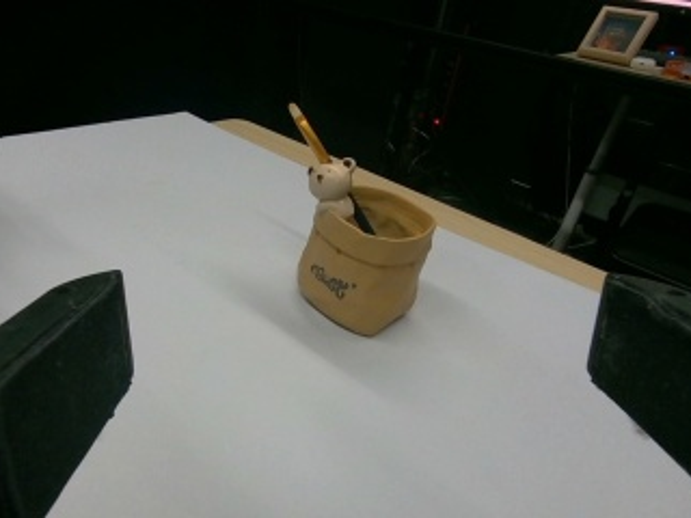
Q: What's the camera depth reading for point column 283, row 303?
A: 33.4 cm
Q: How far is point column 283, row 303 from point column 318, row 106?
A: 143.1 cm
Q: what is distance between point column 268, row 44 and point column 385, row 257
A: 136.4 cm
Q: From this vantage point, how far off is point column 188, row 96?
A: 136.3 cm
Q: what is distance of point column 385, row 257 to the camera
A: 28.1 cm
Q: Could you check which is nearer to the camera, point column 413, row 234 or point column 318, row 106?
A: Point column 413, row 234
